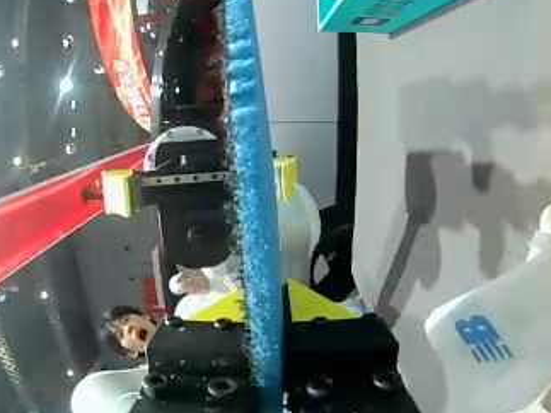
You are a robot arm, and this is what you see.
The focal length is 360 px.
Operator: Find the depth of the surface at 5,142.
Robot: Looks like 4.51 metres.
Operator: What's the extra depth of the surface at 191,63 beyond the surface at 166,366?
Robot: Around 2.42 metres deeper.
Operator: Are the camera and the surface at 186,53 separated by more than 6 metres?
Robot: No
Operator: Could you estimate how far the surface at 46,366 is from the camera?
Robot: It's roughly 5.30 metres from the lens.
Operator: How far into the scene is the surface at 478,17, counting from the camera?
Robot: Close to 0.31 metres.
Operator: I'd like to know the distance between the surface at 5,142 and the surface at 166,366.
Robot: The distance is about 6.20 metres.
